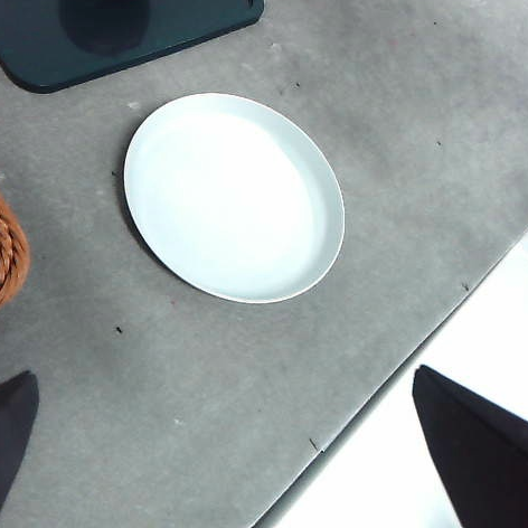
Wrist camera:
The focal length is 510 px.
How far does the hand have to reach forward to get level with the plate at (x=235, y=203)? A rough figure will do.
Answer: 302 mm
Please report the left/right offset of the plate from the gripper. A rough figure will do.
Answer: right: 5 mm
